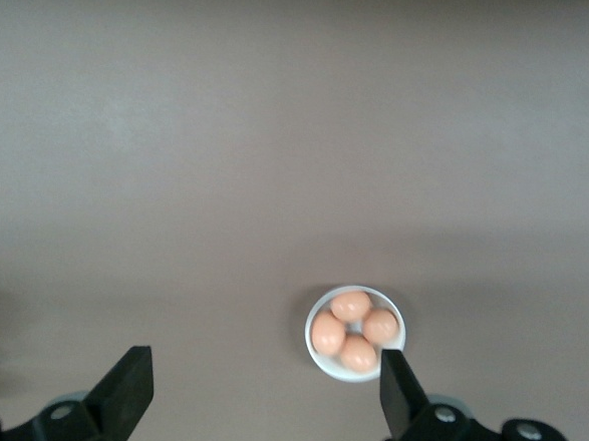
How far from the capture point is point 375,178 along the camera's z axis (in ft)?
1.60

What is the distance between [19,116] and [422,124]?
1.659 feet

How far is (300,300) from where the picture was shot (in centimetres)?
51.2

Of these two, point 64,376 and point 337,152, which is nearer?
point 337,152

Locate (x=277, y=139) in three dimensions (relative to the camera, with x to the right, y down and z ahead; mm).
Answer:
(-21, -101, 484)

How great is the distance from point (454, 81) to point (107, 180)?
1.479 feet

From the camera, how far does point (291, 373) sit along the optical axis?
1.726 ft

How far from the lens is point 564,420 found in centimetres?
53.1

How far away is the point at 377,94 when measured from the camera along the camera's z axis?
1.557 ft

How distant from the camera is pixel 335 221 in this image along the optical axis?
49.7cm

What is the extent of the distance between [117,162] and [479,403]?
22.73 inches

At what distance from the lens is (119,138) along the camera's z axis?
0.49 metres

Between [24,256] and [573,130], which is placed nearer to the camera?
[573,130]

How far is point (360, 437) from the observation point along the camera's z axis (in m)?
0.54

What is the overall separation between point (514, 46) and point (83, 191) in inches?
22.30

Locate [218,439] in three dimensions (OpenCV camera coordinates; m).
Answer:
(-0.106, 0.306, 0.541)

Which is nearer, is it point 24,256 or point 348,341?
point 348,341

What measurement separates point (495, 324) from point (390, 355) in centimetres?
45.1

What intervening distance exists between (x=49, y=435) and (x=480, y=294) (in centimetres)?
51.3

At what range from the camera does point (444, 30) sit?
0.46 meters

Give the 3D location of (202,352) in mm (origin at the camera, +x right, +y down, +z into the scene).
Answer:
(-124, 178, 524)
